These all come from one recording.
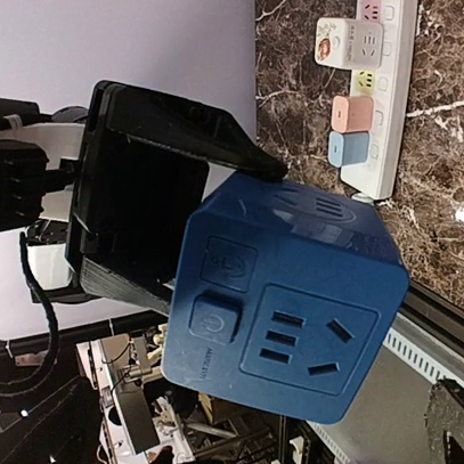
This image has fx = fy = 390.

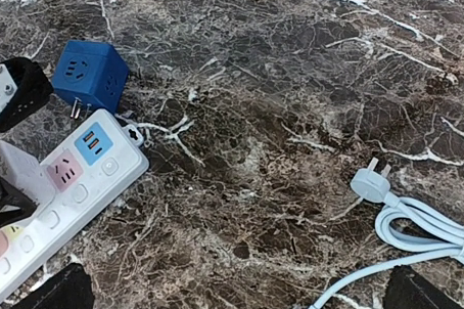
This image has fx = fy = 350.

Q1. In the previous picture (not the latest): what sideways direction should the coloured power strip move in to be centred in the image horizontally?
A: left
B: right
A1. A

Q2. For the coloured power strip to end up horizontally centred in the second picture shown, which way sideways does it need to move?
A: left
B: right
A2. B

